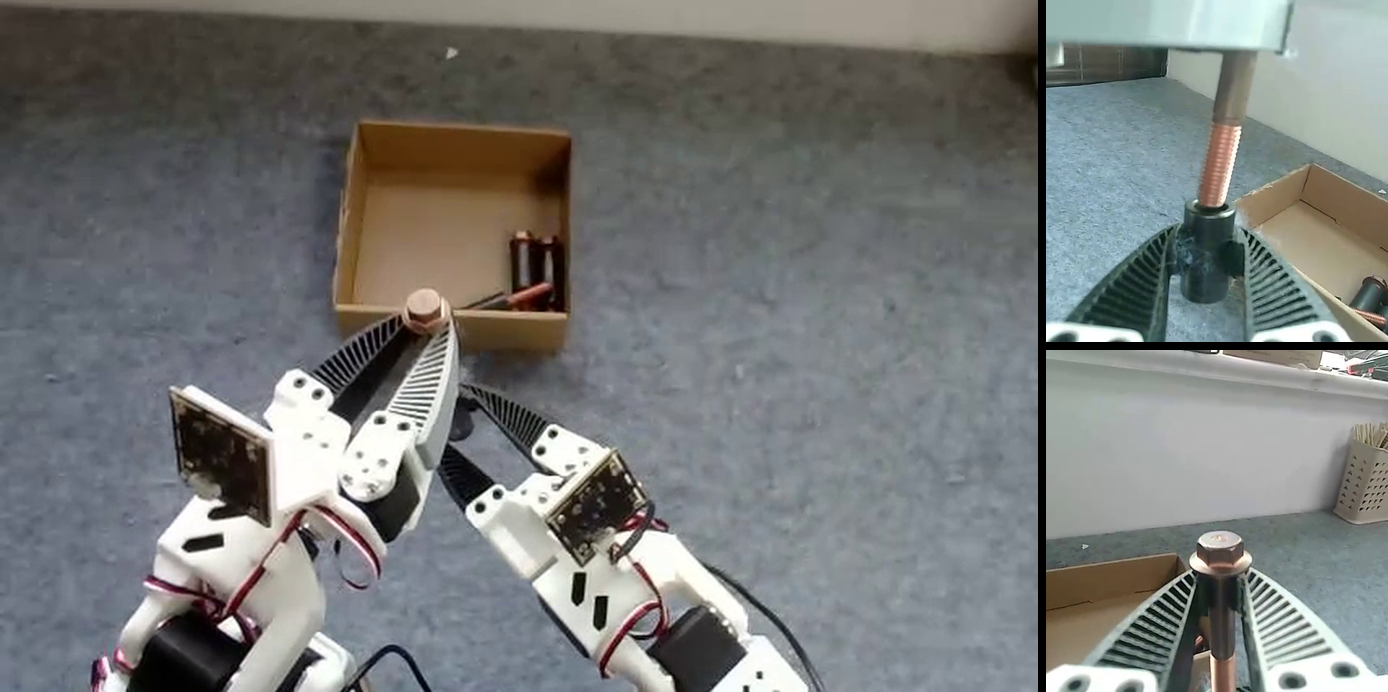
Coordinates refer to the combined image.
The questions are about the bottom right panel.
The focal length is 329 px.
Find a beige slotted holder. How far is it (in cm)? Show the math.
Position in the image: (1375, 476)
Edge pixels: (1367, 523), (1387, 450)
Size in pixels = sqrt((1387 - 1367)**2 + (523 - 450)**2) = 76 px
Actual size ~ 15.2 cm
Distance = focal length * actual size / size in pixels = 329 * 15.2 / 76 = 65.8 cm
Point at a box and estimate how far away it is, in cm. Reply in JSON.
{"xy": [1108, 570], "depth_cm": 36.5}
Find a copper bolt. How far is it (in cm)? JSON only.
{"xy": [1220, 557], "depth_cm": 11.3}
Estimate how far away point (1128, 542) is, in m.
0.493
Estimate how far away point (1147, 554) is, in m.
0.475
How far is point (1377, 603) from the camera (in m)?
0.455
